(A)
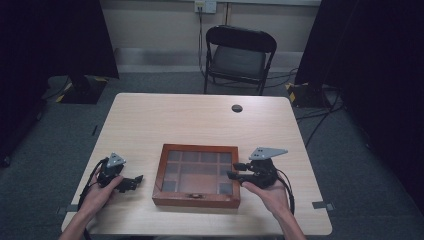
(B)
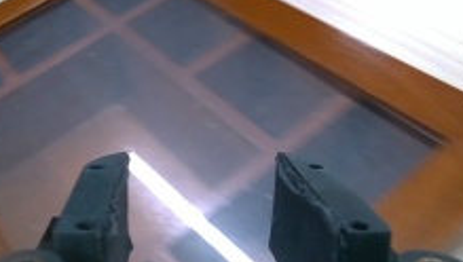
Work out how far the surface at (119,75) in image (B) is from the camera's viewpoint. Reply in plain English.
It's roughly 247 mm from the lens.
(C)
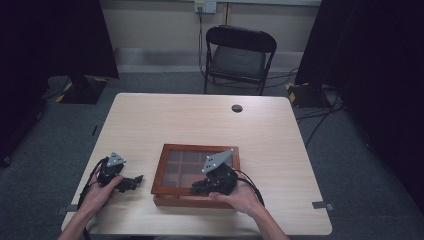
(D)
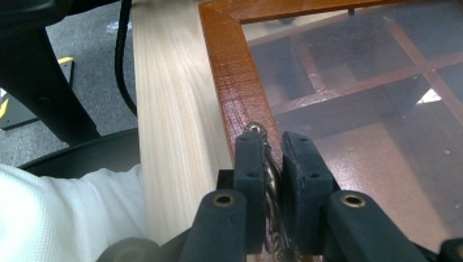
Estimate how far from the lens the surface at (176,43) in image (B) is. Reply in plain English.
Its depth is about 259 mm.
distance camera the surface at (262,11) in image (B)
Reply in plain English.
263 mm from the camera.
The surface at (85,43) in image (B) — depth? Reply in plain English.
Around 261 mm.
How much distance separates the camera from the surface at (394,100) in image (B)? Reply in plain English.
It's roughly 217 mm from the lens.
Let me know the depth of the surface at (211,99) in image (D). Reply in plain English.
The camera is 261 mm from the surface at (211,99) in image (D).
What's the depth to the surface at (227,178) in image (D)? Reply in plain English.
Close to 89 mm.
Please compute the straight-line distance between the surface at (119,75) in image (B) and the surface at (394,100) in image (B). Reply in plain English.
About 137 mm, straight-line.
